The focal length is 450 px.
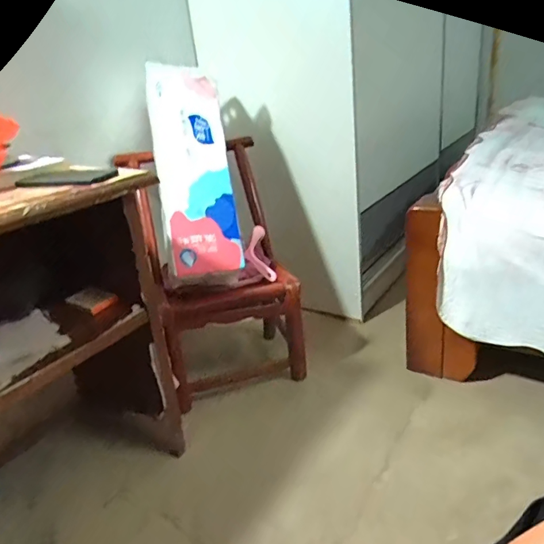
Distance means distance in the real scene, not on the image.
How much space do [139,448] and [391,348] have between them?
816 mm

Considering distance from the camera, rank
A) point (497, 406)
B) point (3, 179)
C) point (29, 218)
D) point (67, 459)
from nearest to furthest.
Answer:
point (29, 218) < point (3, 179) < point (67, 459) < point (497, 406)

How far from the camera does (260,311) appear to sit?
1.27 metres

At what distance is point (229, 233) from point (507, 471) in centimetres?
83.5

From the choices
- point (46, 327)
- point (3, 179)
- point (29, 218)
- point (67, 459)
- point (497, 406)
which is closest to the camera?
point (29, 218)

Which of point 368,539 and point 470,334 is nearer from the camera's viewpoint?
point 368,539

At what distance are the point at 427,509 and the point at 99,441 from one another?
30.53 inches

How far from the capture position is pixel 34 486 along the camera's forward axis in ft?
3.32

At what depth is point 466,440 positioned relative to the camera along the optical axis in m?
1.17

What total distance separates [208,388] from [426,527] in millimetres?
652

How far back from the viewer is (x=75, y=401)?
49.94 inches

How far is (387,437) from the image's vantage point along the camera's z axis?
3.489 ft

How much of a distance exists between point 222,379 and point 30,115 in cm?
90.2

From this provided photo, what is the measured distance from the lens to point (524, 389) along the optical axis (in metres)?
1.18

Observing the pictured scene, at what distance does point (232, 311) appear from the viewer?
3.970 ft

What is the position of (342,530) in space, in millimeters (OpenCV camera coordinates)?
(137, 502, 883)

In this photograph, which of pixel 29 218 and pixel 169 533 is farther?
pixel 169 533

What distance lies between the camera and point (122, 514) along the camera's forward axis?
0.95 m

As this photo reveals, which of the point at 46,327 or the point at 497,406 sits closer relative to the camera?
the point at 46,327

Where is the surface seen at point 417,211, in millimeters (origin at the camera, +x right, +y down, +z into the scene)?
(357, -147, 1111)

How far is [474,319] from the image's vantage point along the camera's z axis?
1092 millimetres

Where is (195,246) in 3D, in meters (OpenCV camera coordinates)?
(-0.187, -0.062, 1.104)

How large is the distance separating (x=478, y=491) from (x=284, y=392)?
1.620ft
